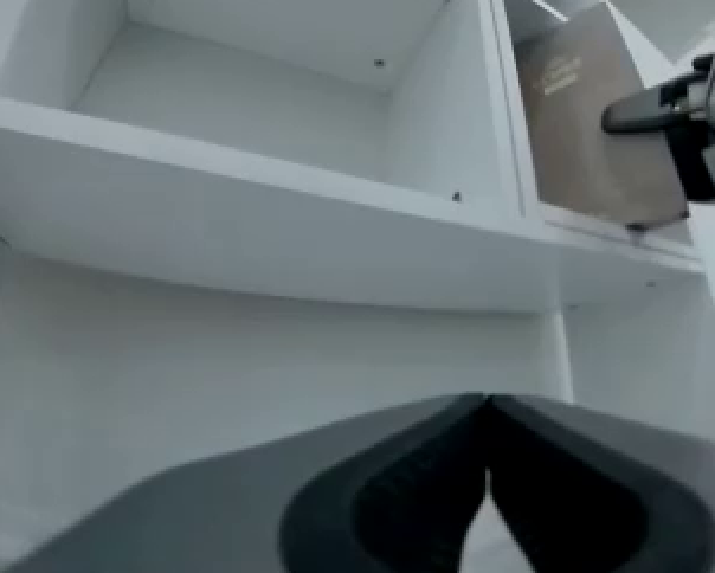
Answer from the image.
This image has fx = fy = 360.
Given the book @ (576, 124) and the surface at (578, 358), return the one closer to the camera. the book @ (576, 124)
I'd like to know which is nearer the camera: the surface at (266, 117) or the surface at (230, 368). It's the surface at (230, 368).
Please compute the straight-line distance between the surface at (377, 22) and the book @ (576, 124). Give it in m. ~0.284 metres
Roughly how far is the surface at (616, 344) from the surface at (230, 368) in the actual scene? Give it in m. Around 0.473 metres, point to point.
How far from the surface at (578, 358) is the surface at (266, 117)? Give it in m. Close to 0.562 metres.
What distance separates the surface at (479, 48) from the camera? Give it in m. Looks like 0.259 metres.
